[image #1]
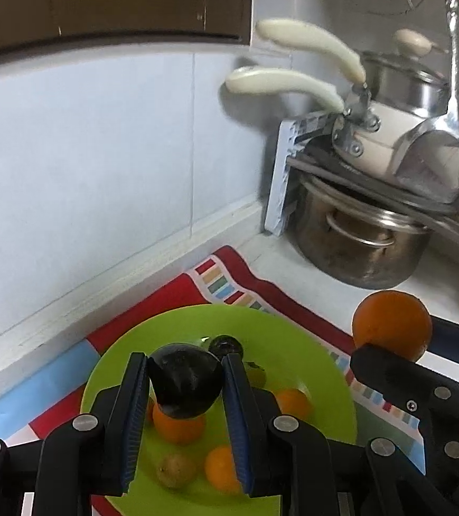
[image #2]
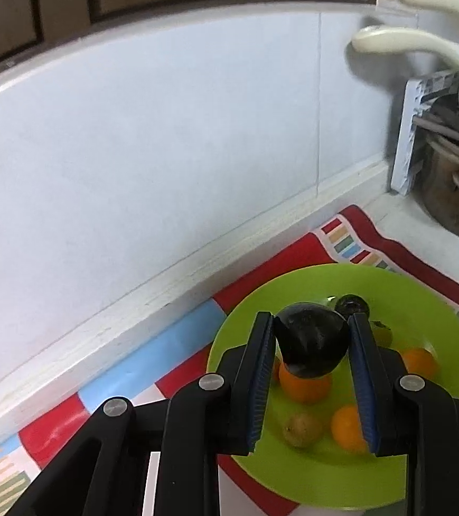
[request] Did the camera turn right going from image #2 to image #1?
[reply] yes
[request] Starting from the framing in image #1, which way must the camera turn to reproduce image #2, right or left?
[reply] left
